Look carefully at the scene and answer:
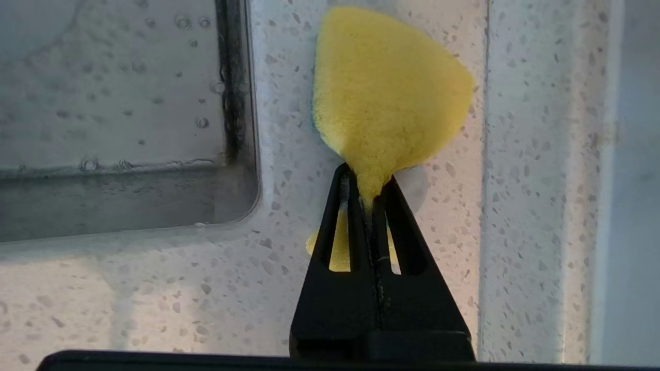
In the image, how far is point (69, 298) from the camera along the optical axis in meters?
0.14

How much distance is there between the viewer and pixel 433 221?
153 millimetres

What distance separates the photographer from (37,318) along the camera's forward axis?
0.14m

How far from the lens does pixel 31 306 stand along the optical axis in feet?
0.44

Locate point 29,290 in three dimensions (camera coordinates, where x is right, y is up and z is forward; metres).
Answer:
(-0.122, -0.042, 0.134)

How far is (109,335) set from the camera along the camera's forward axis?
14.1 cm

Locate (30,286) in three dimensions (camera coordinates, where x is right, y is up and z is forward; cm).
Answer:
(-12.1, -4.0, 13.4)

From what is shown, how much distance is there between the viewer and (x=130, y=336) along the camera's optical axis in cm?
14.2

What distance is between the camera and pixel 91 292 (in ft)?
0.45
